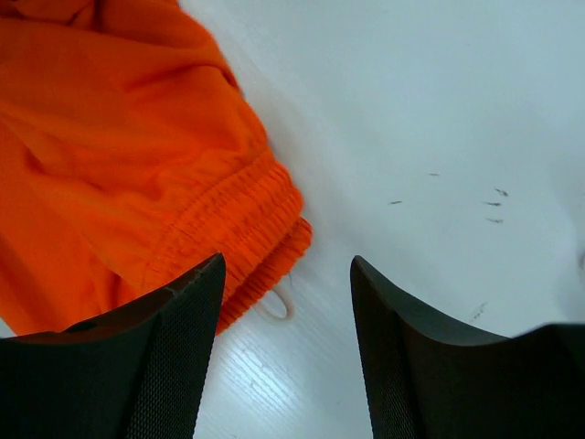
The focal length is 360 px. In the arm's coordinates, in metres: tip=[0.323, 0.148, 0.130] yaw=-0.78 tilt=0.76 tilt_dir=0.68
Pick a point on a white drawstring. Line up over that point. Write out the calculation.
White drawstring: at (289, 306)
Where the gripper would land: (274, 241)
Gap right in the picture ≈ 0.014 m
Gap up in the picture ≈ -0.066 m
Picture right, in the arm's axes = (cos(yaw), sin(yaw)) = (cos(-0.78), sin(-0.78)) = (0.711, -0.703)
Picture up, in the arm's axes = (-sin(yaw), cos(yaw)) = (0.703, 0.711)
Move = gap right × picture right + gap up × picture up = 0.014 × (0.711, -0.703) + (-0.066) × (0.703, 0.711) = (-0.036, -0.057) m
Goal = tip + move = (0.323, 0.148) + (-0.036, -0.057) = (0.287, 0.091) m
Distance to move = √((-0.036)² + (-0.057)²) = 0.067 m
Already lined up (within 0.02 m)? 0.067 ≥ 0.02, so no
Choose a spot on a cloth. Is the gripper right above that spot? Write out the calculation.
Cloth: at (141, 171)
Where the gripper would land: (274, 241)
Gap right in the picture ≈ -0.080 m
Gap up in the picture ≈ 0.038 m
Picture right, in the arm's axes = (cos(yaw), sin(yaw)) = (cos(-0.78), sin(-0.78)) = (0.711, -0.703)
Picture up, in the arm's axes = (-sin(yaw), cos(yaw)) = (0.703, 0.711)
Move = gap right × picture right + gap up × picture up = -0.080 × (0.711, -0.703) + 0.038 × (0.703, 0.711) = (-0.030, 0.083) m
Goal = tip + move = (0.323, 0.148) + (-0.030, 0.083) = (0.293, 0.231) m
Distance to move = √((-0.030)² + 0.083²) = 0.088 m
Lined up (within 0.02 m)? 0.088 ≥ 0.02, so no
